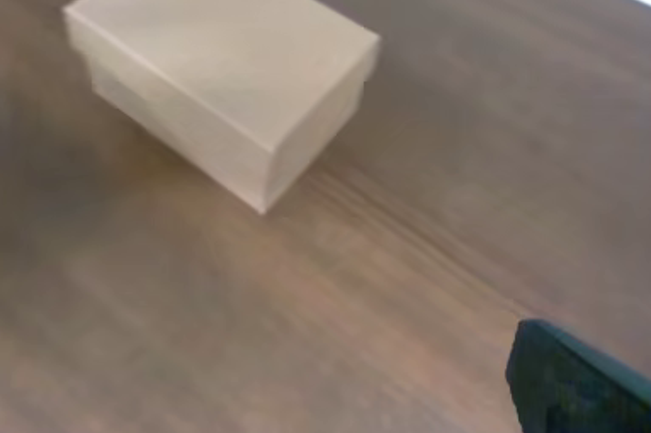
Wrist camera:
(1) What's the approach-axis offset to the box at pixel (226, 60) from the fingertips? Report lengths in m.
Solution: 0.308 meters
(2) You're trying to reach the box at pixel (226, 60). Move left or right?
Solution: left
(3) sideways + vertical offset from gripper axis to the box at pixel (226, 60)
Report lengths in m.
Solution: left: 0.019 meters, then down: 0.040 meters
